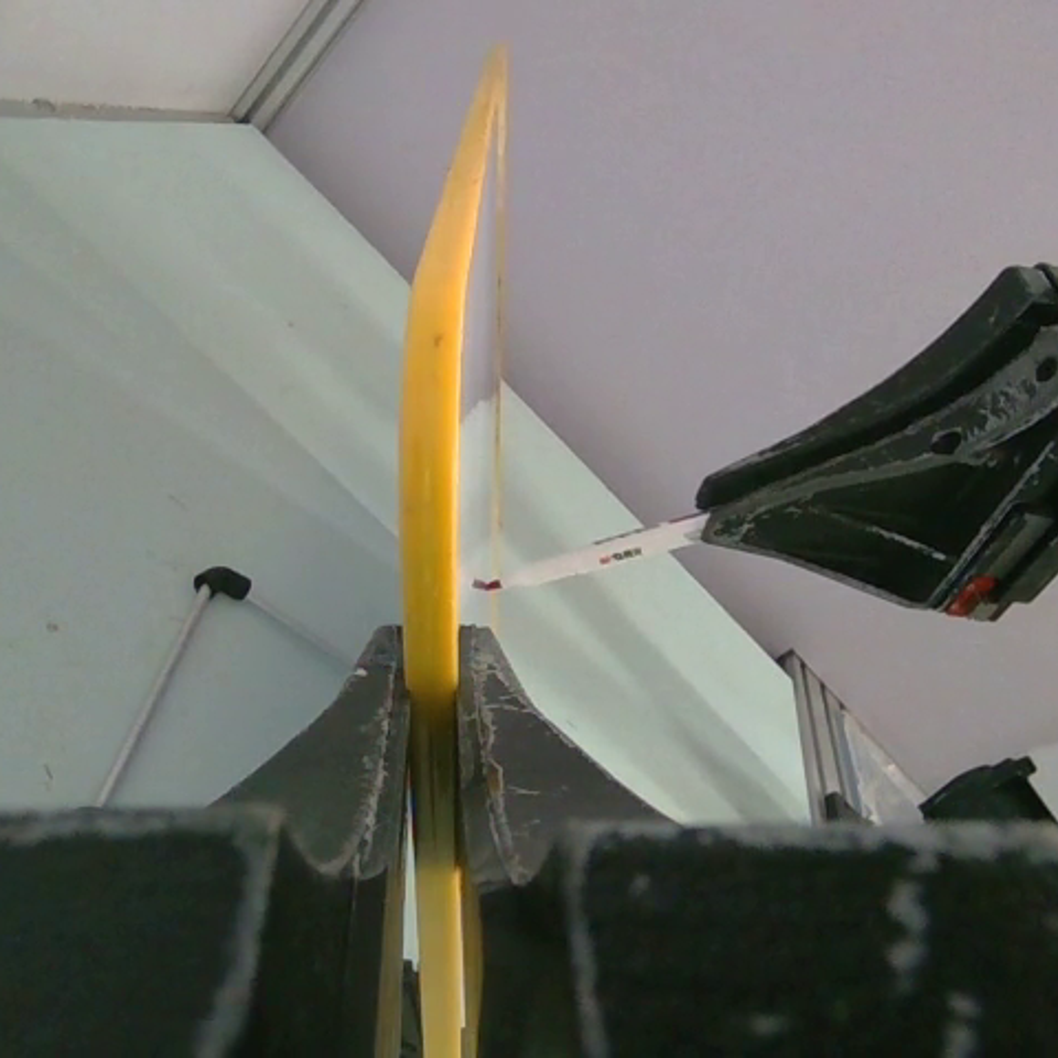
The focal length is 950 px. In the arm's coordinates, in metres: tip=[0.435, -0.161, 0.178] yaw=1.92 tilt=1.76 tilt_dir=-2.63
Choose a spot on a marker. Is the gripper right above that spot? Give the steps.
Marker: pixel (673, 534)
Going straight down, the gripper lands: left of the image
Offset right in the image ≈ 0.123 m
Offset up in the image ≈ 0.164 m
Image right, in the arm's axes = (cos(yaw), sin(yaw)) = (cos(1.92), sin(1.92)) = (-0.342, 0.940)
Image up, in the arm's axes = (-sin(yaw), cos(yaw)) = (-0.940, -0.342)
Move = offset right × image right + offset up × image up = 0.123 × (-0.342, 0.940) + 0.164 × (-0.940, -0.342) = (-0.196, 0.060) m
Goal = tip + move = (0.435, -0.161) + (-0.196, 0.060) = (0.239, -0.101) m
Length of the move = √((-0.196)² + 0.060²) = 0.205 m
Lined up (within 0.02 m)? 0.205 ≥ 0.02, so no
